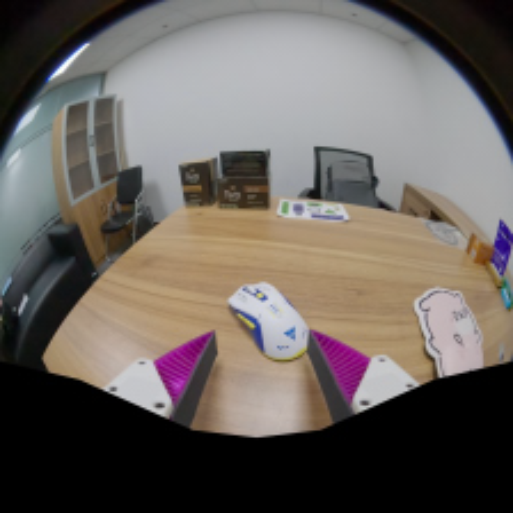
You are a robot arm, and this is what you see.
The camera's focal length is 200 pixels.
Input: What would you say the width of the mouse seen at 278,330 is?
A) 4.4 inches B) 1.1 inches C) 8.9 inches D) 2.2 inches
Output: D
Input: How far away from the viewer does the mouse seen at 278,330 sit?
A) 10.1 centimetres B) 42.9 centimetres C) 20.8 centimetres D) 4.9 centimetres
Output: C
